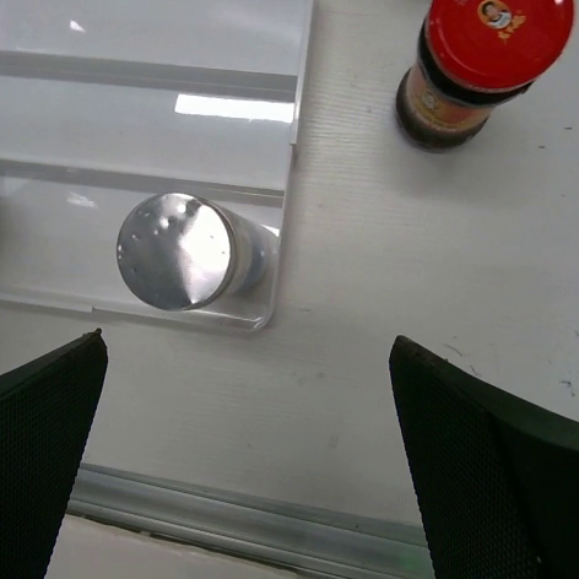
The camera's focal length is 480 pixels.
Quick check: the tray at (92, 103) or the red-lidded jar at (488, 42), which is closer to the claw? Answer in a sentence.
The red-lidded jar is nearest.
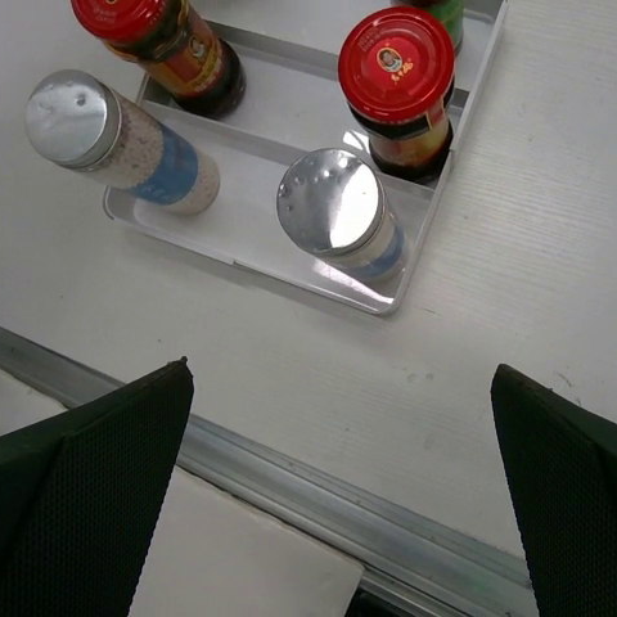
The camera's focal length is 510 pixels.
Quick check: the red-lidded jar at (396, 61) or the tray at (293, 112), which is closer to the claw? Answer in a sentence.
The red-lidded jar is nearest.
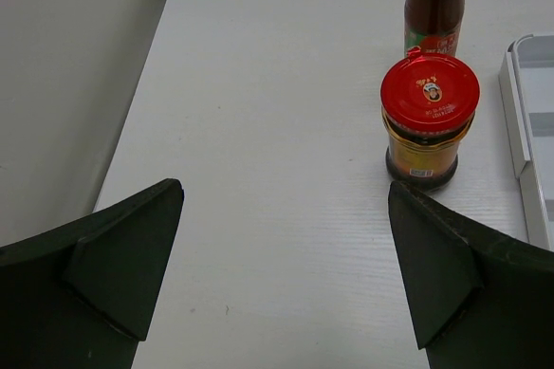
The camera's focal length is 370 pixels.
Quick check: the squat red-lidded jar or the white ridged plastic tray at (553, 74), which is closer to the claw? Answer in a sentence.
The squat red-lidded jar is nearest.
